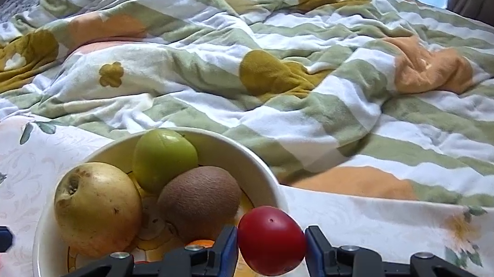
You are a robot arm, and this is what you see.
If the photo is rotated 180 degrees, on which side of the tomato located at (x=273, y=245) does the green apple located at (x=164, y=155) appear, right or left?
=> right
If the green apple located at (x=164, y=155) were pushed to the left in the image, would it end up nearer the photo's centre?
=> no
If detections are sorted by top-left-origin y in descending order, which comes first, the green apple located at (x=164, y=155) or the tomato located at (x=273, y=245)?
=> the tomato
Which way should the camera pan to push the bowl located at (x=53, y=259) further from the centre of the view, left or right?
=> right
Assuming identical actual sizes, which would cover more pixels: the green apple located at (x=164, y=155) or the tomato located at (x=273, y=245)?
=> the tomato
Which way should the camera turn, right or left, for the bowl located at (x=53, y=259) to leave the frame before whatever is at the centre of the current view does?
=> right
